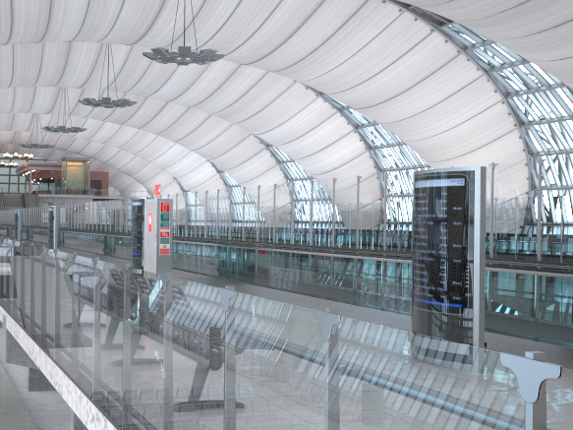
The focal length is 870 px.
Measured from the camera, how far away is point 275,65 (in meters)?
53.9

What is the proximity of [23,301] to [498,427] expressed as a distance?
9344mm

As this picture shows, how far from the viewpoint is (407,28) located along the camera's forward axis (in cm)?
4919

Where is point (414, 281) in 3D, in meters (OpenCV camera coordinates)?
(1.28, 0.67, 8.90)

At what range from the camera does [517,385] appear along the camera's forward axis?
76.4 inches

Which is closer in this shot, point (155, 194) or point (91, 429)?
point (91, 429)

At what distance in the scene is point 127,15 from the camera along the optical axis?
46477mm

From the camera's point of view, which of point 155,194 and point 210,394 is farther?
point 155,194

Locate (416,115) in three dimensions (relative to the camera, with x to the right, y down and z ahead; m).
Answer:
(8.08, -6.21, 55.32)

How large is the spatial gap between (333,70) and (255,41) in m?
5.48

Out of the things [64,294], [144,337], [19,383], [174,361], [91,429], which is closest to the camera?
[174,361]

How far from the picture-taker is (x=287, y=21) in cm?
4836

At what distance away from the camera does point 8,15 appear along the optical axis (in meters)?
43.9

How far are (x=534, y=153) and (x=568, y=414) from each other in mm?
50424

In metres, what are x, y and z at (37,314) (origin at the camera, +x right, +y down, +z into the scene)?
(-2.69, 1.07, 9.25)

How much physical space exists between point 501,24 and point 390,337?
1526 inches

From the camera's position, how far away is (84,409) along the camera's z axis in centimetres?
675

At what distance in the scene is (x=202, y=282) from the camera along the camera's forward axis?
1881cm

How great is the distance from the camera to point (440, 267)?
27.5ft

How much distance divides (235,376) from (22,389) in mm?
31042

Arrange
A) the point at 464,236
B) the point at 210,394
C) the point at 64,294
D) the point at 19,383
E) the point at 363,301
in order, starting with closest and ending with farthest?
the point at 210,394
the point at 64,294
the point at 464,236
the point at 363,301
the point at 19,383

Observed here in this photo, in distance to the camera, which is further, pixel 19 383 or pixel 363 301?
pixel 19 383

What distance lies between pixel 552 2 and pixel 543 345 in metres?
30.2
